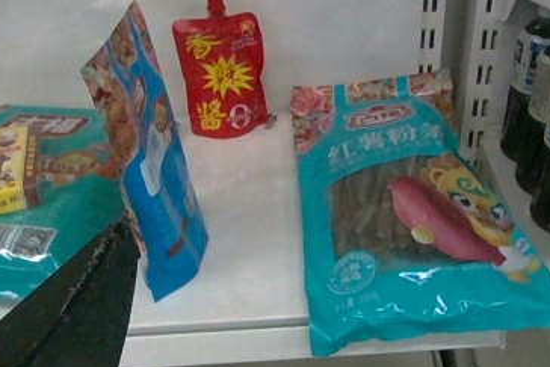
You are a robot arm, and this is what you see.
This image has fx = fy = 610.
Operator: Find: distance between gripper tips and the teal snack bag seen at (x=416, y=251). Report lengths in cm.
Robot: 41.7cm
